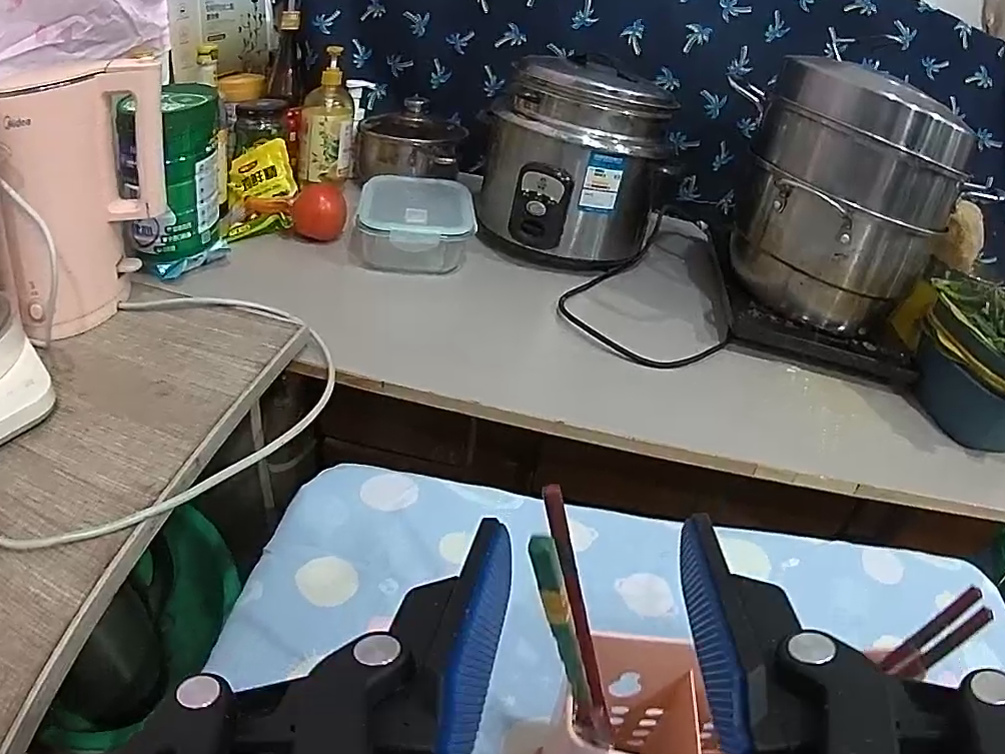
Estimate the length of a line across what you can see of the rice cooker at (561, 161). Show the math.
Real size ≈ 24.5 cm
Edges: (489, 147), (669, 183)
Size in the image = √((669 - 489)² + (183 - 147)²) = 184 px
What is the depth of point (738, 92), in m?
0.929
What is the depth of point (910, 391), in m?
0.771
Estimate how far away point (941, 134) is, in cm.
58.6
